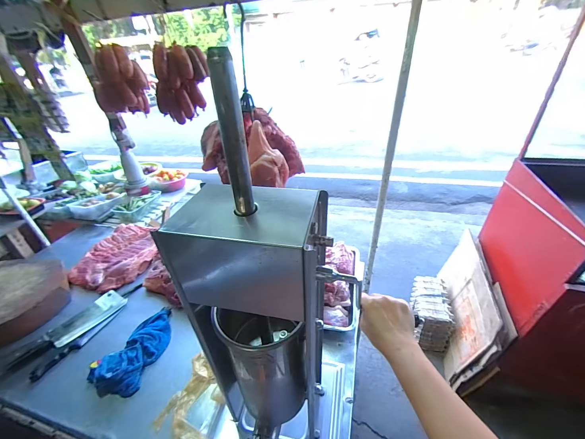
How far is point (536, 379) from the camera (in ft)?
3.731

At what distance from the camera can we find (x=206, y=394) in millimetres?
691

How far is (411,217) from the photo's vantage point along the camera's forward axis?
2.461 meters

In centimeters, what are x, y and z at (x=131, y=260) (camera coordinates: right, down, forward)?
(-68.2, 17.5, 109.3)

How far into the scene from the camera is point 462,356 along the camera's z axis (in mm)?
1224

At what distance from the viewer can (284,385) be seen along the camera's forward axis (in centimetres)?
50.9

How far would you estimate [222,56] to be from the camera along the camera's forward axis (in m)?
0.226

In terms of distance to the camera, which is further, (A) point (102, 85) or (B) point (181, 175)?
(B) point (181, 175)

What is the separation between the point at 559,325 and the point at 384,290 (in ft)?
2.870

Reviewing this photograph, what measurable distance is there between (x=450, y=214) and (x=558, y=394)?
1595mm

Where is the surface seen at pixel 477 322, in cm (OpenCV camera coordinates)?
(84.5, 47.0, 117.8)

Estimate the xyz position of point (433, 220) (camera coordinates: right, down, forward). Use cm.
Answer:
(130.7, 0.5, 239.9)

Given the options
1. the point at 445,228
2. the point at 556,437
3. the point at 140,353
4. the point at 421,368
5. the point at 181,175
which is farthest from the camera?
the point at 445,228

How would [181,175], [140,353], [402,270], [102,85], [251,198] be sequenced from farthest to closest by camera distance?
[402,270], [181,175], [140,353], [102,85], [251,198]

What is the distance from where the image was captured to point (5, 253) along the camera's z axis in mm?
1256

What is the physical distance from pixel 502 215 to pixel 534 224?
17.8 cm

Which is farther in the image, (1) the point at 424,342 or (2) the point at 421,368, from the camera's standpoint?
(1) the point at 424,342

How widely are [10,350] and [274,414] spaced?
878 mm

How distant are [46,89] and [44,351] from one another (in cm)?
85.1

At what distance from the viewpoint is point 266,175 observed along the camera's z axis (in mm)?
619

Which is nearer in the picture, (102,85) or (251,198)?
(251,198)

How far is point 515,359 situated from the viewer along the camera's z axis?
3.875 feet

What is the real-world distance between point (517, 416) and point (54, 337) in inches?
73.81
